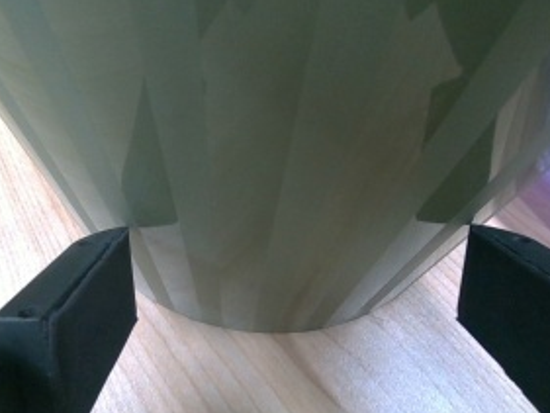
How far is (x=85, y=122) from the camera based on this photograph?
0.08 metres

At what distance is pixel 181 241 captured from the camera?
0.280 feet

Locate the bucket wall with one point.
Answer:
[284,128]

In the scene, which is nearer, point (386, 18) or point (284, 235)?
point (386, 18)

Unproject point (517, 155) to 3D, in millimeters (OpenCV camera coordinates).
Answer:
(46, -10, 82)

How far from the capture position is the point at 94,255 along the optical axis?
0.07 meters

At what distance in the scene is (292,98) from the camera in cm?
6.4

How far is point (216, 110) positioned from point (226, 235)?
1.40 inches

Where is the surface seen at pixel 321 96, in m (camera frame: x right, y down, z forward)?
(0.007, -0.016, 0.064)

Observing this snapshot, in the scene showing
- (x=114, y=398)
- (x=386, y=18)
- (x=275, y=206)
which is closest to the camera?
(x=386, y=18)

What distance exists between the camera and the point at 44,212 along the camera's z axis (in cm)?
16.1

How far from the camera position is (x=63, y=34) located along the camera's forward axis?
62 mm

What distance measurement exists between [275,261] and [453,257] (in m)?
0.10

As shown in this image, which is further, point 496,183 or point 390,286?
point 390,286

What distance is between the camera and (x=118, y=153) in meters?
0.08

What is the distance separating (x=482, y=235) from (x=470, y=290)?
1.3cm

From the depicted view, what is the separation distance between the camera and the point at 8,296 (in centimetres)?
14.1

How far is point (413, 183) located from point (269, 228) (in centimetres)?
3.1
